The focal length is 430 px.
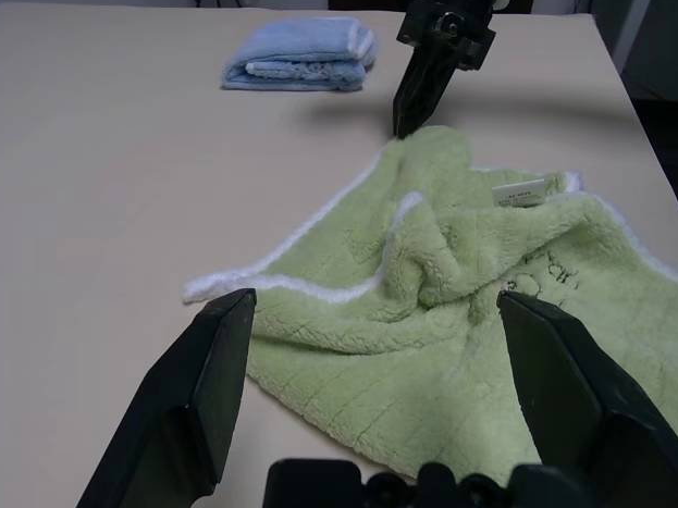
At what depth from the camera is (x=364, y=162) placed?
1.227 feet

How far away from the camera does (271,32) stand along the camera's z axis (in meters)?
0.552

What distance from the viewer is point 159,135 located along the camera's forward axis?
17.09 inches

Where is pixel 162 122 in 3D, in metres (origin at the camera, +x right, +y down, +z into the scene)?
(-0.187, -0.139, 0.456)

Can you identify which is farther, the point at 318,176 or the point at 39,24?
the point at 39,24

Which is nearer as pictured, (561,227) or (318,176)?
(561,227)

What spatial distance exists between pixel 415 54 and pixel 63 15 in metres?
0.856

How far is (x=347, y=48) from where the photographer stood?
481 mm

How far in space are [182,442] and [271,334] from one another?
0.139 meters

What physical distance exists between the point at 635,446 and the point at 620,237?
20.8 cm

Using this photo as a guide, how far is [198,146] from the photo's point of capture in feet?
1.353

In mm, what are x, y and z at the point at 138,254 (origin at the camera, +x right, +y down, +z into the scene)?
(-138, 0, 296)

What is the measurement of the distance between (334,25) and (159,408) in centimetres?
56.5

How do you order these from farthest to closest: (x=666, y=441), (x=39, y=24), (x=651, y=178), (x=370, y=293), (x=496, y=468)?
(x=39, y=24) → (x=651, y=178) → (x=370, y=293) → (x=496, y=468) → (x=666, y=441)

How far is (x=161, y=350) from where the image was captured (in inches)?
9.17

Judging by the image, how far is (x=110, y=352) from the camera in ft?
0.768

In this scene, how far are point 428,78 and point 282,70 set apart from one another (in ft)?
0.724

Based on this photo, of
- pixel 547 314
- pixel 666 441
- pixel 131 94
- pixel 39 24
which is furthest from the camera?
pixel 39 24

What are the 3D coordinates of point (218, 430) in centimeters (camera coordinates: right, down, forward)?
(-2.5, 3.6, 8.8)

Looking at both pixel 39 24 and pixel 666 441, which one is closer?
pixel 666 441

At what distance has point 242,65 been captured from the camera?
1.681 feet

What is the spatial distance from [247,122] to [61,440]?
337 millimetres

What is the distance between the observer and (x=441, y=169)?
0.327m
